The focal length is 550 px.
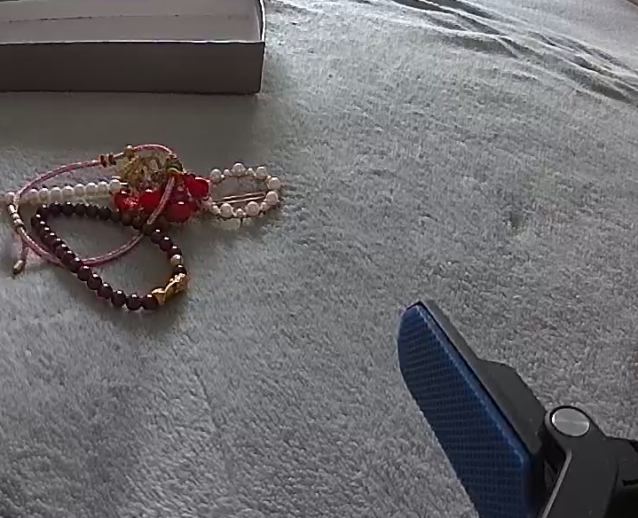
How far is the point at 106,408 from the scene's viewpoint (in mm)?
152

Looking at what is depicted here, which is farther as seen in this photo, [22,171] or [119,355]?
[22,171]

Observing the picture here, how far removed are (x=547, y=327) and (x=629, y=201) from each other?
0.444ft

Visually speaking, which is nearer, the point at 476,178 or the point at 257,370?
the point at 257,370

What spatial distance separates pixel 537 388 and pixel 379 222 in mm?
105

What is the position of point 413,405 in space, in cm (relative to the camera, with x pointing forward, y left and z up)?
(16.7, -3.1, -4.6)

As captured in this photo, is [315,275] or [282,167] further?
[282,167]

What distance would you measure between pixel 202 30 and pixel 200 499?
42.0 cm

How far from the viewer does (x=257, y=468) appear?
0.143 meters

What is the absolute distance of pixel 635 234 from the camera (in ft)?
0.850

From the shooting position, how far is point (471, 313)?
203 millimetres

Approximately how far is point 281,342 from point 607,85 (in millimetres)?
412

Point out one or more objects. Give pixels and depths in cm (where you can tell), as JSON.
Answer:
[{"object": "dark red bead bracelet", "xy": [113, 262]}, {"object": "open grey box", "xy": [74, 67], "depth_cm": 31.7}, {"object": "pearl string", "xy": [242, 190]}]

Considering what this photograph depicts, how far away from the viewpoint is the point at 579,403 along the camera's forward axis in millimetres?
172

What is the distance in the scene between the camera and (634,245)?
0.251m

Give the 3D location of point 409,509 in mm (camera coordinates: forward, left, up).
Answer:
(136, -28, -68)

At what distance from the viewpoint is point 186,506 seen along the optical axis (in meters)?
0.129

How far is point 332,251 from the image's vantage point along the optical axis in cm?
22.6
